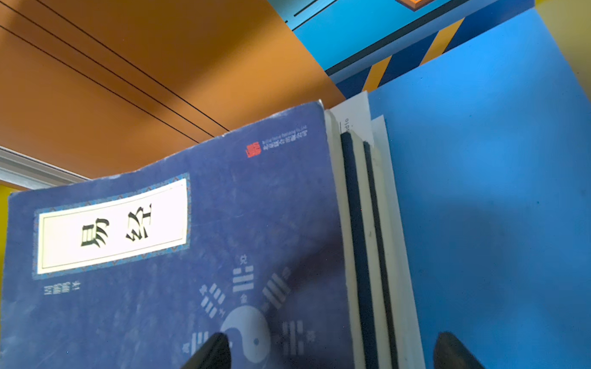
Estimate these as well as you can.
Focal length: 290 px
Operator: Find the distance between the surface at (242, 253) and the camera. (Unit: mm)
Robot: 129mm
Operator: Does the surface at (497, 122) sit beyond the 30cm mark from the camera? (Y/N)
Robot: N
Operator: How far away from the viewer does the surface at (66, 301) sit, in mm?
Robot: 171mm
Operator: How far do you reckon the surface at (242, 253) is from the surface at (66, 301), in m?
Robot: 0.112m
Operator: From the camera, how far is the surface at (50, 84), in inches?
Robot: 17.7in
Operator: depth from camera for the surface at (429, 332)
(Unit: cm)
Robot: 12.5cm
